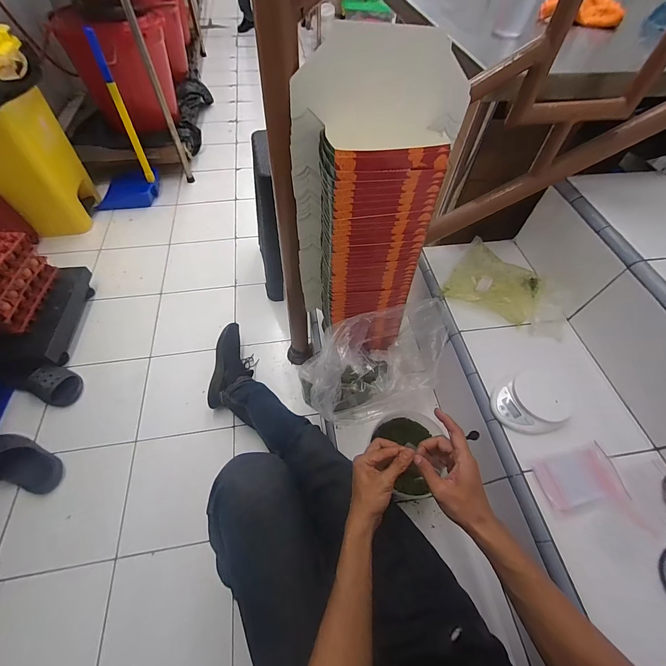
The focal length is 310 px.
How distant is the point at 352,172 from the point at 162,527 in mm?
1016

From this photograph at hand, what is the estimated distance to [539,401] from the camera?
0.592 metres

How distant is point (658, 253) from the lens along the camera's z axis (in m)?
0.855

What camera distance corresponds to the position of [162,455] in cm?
96.1

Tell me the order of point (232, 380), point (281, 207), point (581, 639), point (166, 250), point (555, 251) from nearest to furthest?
point (581, 639)
point (281, 207)
point (555, 251)
point (232, 380)
point (166, 250)

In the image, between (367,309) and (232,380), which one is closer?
(367,309)

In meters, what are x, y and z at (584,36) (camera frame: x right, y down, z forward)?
(1.244, -1.467, 1.549)

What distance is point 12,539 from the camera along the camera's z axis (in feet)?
2.766

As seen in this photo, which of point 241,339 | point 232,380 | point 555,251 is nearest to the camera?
point 555,251

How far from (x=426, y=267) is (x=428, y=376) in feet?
0.949

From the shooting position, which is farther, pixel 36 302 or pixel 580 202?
pixel 36 302

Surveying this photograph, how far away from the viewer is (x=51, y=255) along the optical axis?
4.346 feet

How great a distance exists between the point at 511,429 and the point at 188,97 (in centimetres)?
266.5

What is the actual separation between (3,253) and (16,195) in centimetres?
51.9

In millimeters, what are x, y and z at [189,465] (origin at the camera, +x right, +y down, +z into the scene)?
(-447, 411, 972)

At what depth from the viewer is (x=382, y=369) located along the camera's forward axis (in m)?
0.776

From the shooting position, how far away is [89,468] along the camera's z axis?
3.024ft

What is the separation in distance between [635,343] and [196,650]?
1.146m

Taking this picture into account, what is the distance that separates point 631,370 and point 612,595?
1.238 feet

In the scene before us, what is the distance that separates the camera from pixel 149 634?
74.2cm

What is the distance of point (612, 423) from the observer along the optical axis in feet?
1.918

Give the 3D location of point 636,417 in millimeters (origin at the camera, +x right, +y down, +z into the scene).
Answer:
(576, 161, 593)

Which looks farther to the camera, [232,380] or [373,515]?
[232,380]
